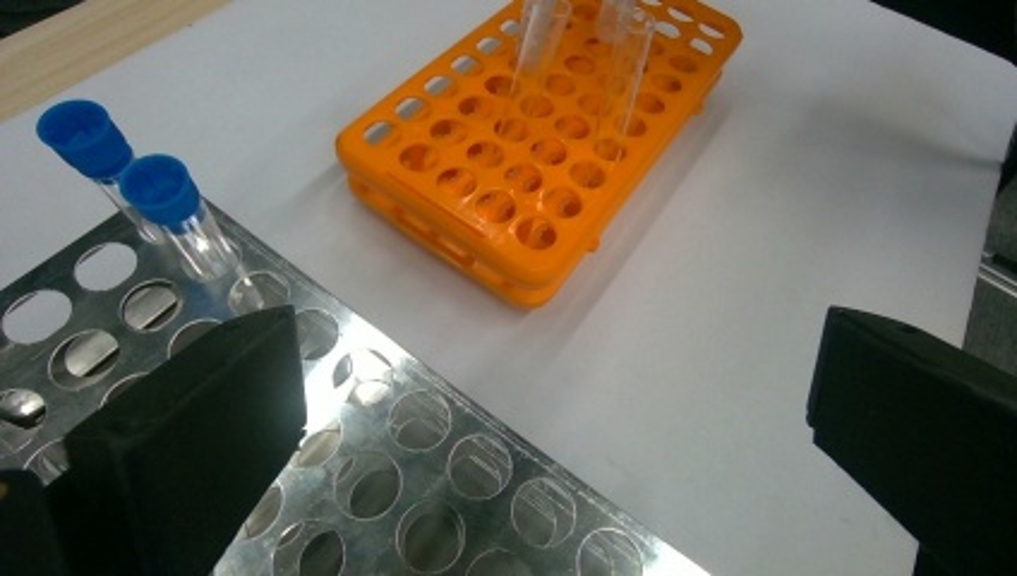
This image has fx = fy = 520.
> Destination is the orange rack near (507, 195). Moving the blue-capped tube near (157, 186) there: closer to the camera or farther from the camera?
farther
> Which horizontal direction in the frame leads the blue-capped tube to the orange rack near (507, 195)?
right
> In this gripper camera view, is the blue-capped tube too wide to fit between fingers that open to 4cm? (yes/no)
no
